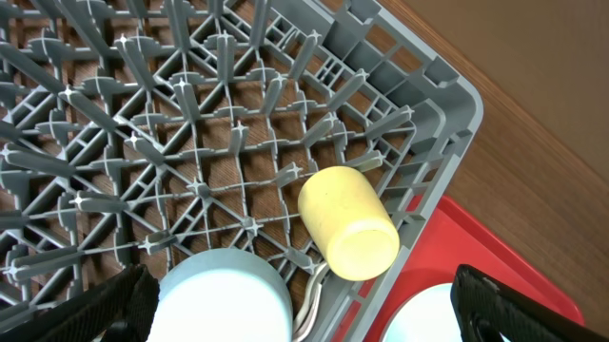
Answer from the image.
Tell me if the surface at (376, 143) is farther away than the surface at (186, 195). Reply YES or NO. YES
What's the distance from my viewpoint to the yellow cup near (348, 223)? 22.3 centimetres
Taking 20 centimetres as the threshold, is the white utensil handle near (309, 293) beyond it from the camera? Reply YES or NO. YES
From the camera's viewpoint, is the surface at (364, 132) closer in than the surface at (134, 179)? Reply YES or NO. NO
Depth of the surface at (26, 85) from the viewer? 28.2 centimetres
